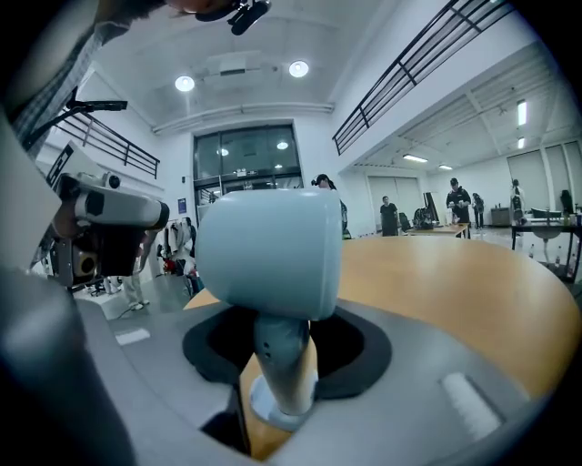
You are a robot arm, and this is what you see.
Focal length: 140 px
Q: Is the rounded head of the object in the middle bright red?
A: No, it's pale blue
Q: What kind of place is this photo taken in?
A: A large, bright indoor workspace
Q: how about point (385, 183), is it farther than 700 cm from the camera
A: Nope
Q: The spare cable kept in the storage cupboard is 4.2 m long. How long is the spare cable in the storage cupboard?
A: 4.2 m
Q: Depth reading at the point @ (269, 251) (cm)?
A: About 7 cm
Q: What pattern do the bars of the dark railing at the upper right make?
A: Long parallel lines
